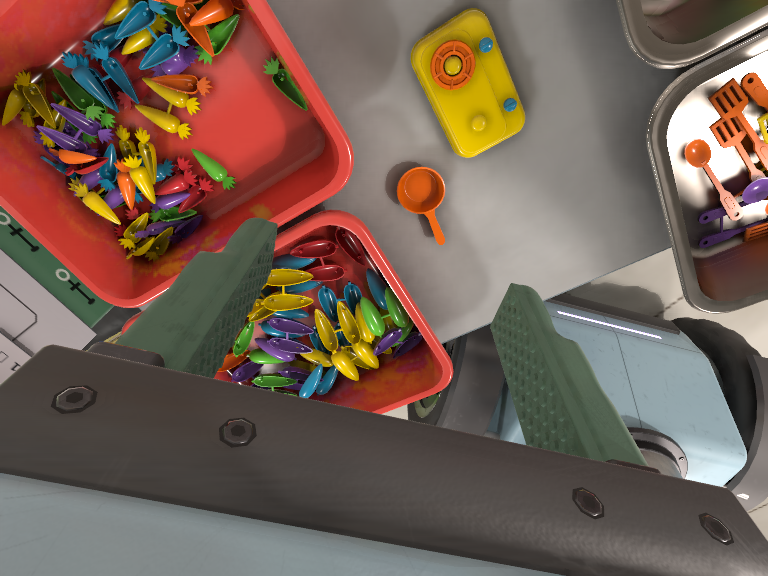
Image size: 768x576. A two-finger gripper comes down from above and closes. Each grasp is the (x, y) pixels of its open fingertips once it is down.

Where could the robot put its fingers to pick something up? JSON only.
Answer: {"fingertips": [[421, 116], [519, 58]]}

